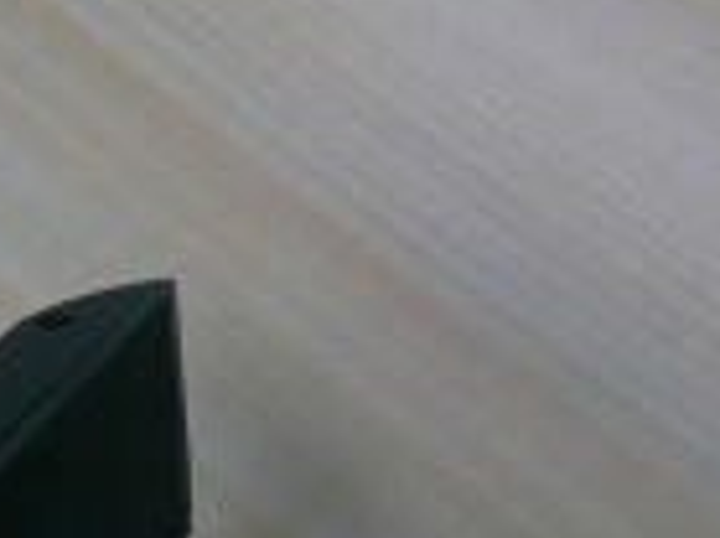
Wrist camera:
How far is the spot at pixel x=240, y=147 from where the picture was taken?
130 millimetres
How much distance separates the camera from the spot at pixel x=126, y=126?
133 millimetres
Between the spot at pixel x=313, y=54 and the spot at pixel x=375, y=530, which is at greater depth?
the spot at pixel x=313, y=54
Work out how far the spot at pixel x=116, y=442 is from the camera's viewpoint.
81 millimetres
